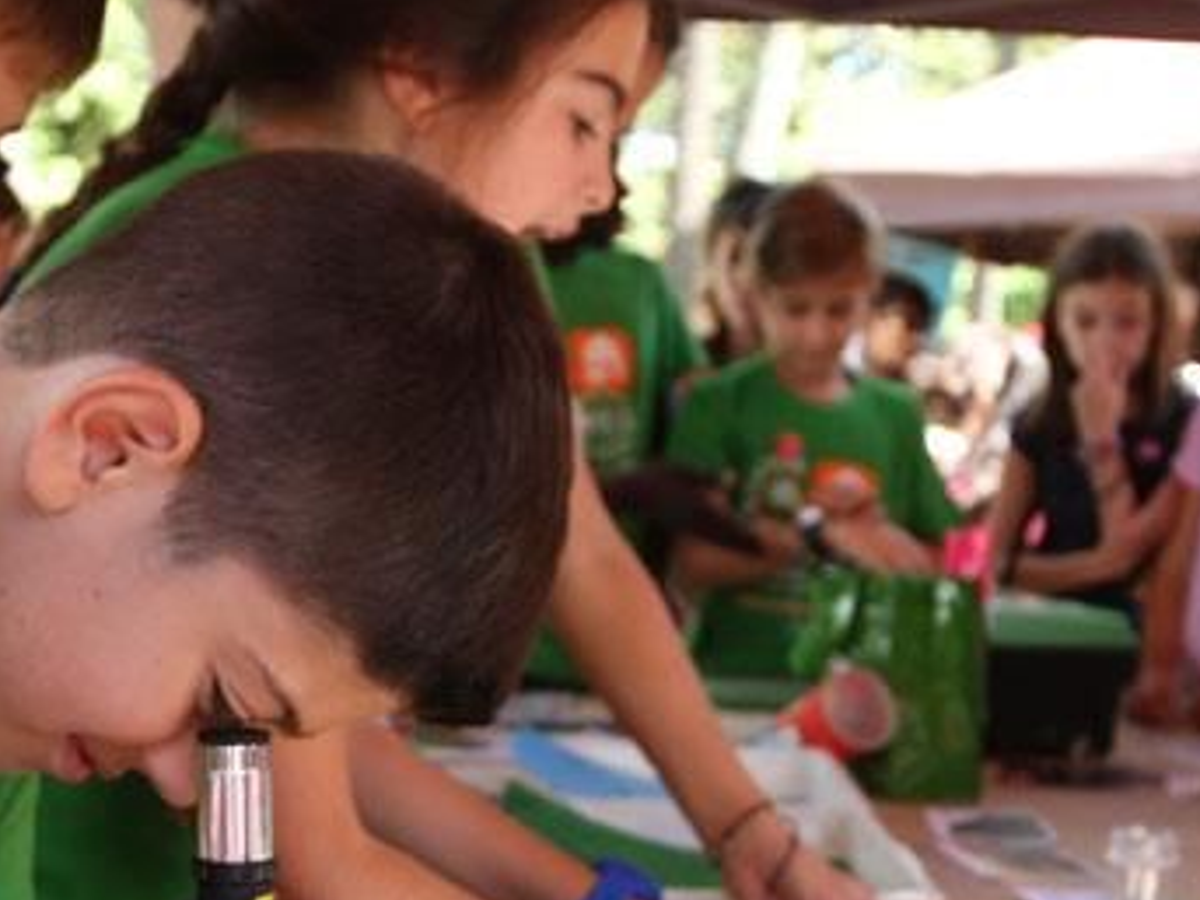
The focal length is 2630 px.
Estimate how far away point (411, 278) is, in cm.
83.2
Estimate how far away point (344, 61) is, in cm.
125.6
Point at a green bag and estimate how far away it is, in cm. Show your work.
Position in the image: (914, 674)
Edges: (858, 569), (967, 800)
Span in the image = sqrt((967 - 858)**2 + (800 - 569)**2) = 255 px
Real span ~ 17.1 cm
Distance from the camera = focal length * real span / span in the image = 2630 * 17.1 / 255 = 176.4 cm
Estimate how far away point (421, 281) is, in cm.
83.4
